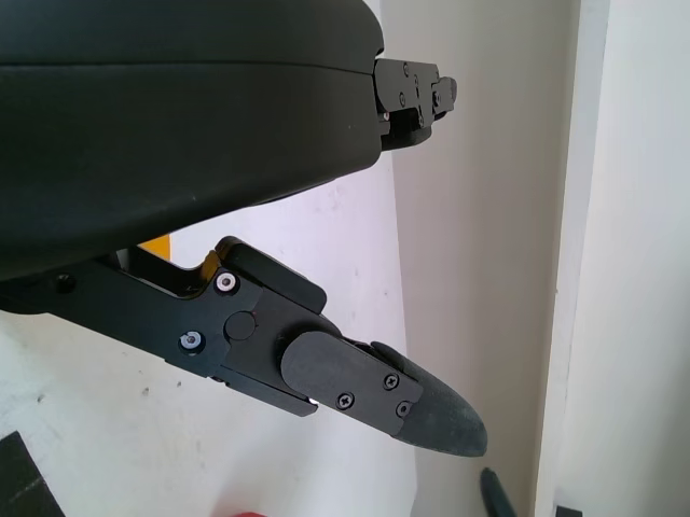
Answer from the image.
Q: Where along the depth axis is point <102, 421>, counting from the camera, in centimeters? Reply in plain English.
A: Point <102, 421> lies at roughly 19.3 centimeters from the camera.
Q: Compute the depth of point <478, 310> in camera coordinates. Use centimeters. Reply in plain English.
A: Point <478, 310> sits 61.3 centimeters from the camera.
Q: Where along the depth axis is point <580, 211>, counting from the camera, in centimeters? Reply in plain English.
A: The distance between the lens and point <580, 211> is 47.2 centimeters.
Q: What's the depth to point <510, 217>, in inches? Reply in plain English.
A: Point <510, 217> sits 21.2 inches from the camera.
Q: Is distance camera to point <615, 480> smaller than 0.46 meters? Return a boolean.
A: false
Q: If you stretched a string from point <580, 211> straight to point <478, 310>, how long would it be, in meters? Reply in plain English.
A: The distance separating point <580, 211> and point <478, 310> is roughly 0.204 meters.
